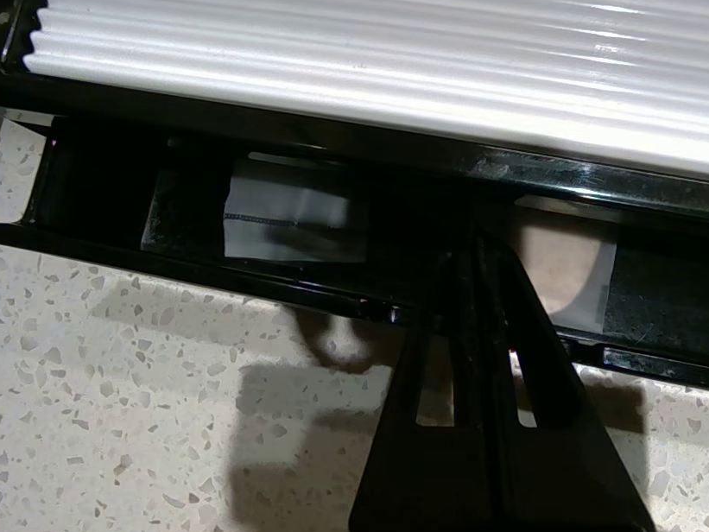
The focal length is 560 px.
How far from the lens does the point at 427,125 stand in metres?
0.10

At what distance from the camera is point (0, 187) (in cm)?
19.6

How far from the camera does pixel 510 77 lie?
96 mm

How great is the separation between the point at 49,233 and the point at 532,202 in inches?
3.89

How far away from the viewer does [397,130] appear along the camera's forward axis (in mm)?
100

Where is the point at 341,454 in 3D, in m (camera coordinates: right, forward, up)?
(-0.003, 0.159, -0.053)

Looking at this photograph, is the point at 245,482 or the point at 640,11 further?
the point at 245,482

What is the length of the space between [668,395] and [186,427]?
0.449 ft

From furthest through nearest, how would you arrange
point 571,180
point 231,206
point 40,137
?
point 40,137 > point 231,206 > point 571,180

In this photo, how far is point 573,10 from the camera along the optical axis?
3.78 inches

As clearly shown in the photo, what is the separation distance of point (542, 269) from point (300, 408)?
0.08 meters

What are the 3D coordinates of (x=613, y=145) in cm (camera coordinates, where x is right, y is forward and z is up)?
(4.4, 9.1, 2.1)

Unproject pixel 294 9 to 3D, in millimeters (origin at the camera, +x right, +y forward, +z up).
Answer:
(-11, 106, 47)

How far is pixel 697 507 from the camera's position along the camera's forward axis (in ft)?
0.45

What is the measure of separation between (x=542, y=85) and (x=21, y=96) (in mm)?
97

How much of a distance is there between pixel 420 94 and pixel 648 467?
0.381 feet

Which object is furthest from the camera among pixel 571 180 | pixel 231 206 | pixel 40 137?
pixel 40 137

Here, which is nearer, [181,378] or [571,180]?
[571,180]

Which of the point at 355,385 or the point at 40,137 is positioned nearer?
the point at 355,385

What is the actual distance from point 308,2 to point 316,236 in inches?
2.41

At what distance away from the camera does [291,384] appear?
165 mm

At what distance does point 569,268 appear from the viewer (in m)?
0.14

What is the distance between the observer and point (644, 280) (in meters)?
0.14
